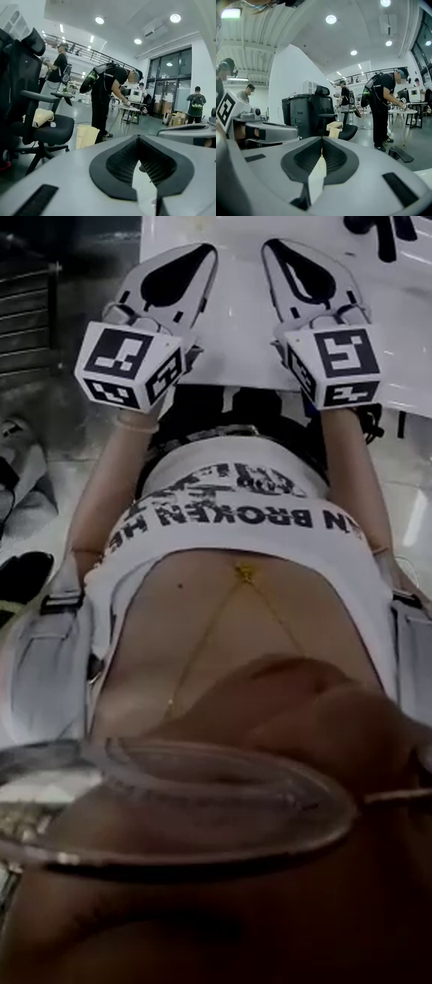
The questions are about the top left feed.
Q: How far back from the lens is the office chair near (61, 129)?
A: 0.726 m
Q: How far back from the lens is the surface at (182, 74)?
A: 3.269 m
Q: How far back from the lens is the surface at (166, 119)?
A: 3.282 m
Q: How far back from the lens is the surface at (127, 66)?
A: 6.037 m
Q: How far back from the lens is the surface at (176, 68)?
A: 3.627 m
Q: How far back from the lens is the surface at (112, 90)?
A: 1.303 m
